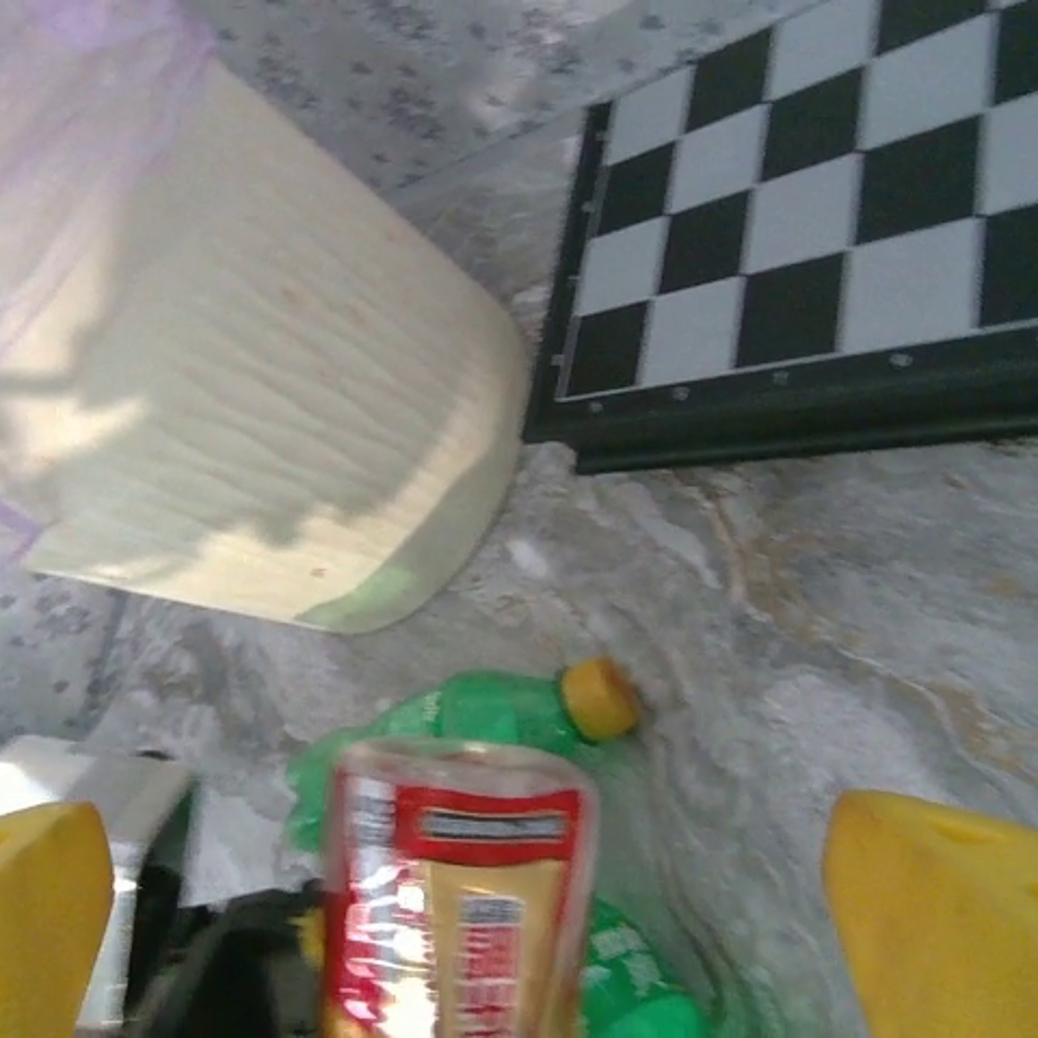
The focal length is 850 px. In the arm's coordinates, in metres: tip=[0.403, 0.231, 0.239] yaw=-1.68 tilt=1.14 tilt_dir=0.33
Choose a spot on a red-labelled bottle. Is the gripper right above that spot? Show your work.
Red-labelled bottle: pixel (457, 876)
Going straight down, the gripper lands at: (1013, 928)
Offset right in the image ≈ -0.060 m
Offset up in the image ≈ 0.007 m
Image right, in the arm's axes = (cos(yaw), sin(yaw)) = (cos(-1.68), sin(-1.68)) = (-0.109, -0.994)
Image up, in the arm's axes = (-sin(yaw), cos(yaw)) = (0.994, -0.109)
Move = offset right × image right + offset up × image up = -0.060 × (-0.109, -0.994) + 0.007 × (0.994, -0.109) = (0.013, 0.059) m
Goal = tip + move = (0.403, 0.231) + (0.013, 0.059) = (0.416, 0.290) m
Distance to move = √(0.013² + 0.059²) = 0.060 m
Lined up (within 0.02 m)? 0.060 ≥ 0.02, so no
